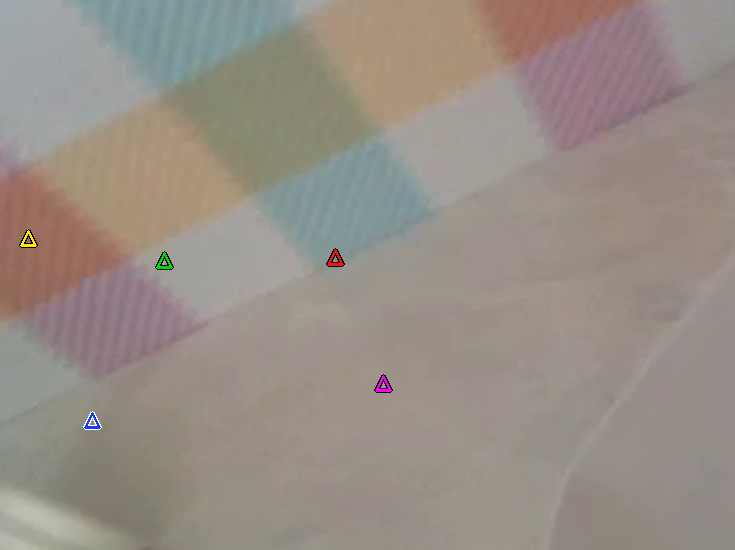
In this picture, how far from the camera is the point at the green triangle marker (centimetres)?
~68.4 centimetres
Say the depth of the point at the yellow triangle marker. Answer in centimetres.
~65.8 centimetres
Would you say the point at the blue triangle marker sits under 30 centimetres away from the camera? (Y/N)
N
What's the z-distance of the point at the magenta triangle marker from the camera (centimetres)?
~62.1 centimetres
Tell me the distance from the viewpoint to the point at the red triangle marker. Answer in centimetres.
~70.0 centimetres
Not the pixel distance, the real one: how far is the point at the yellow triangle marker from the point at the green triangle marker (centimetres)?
~7.8 centimetres
